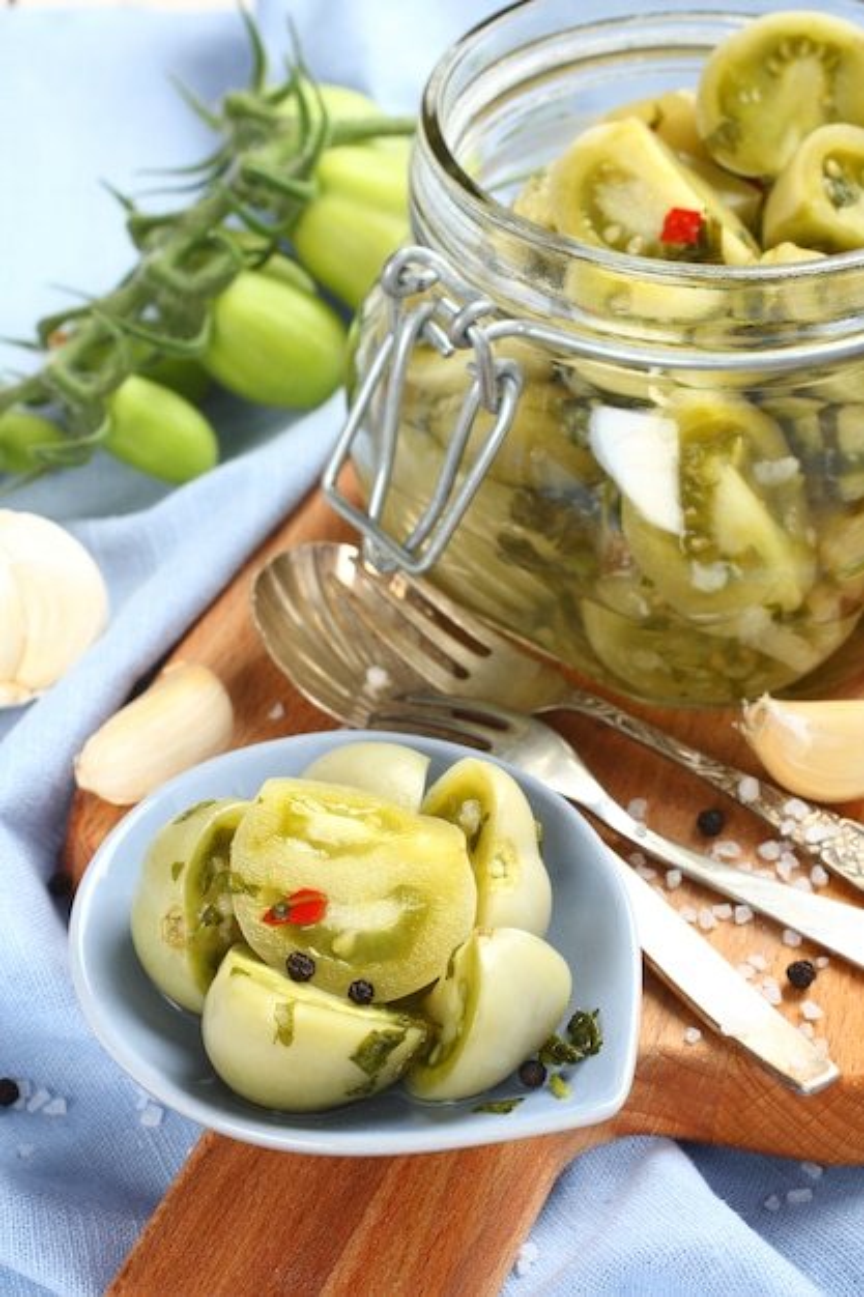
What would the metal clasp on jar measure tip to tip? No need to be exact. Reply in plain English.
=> I'd guess 2 inches.
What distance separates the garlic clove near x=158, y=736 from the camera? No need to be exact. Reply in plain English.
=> Somewhere near 18 inches.
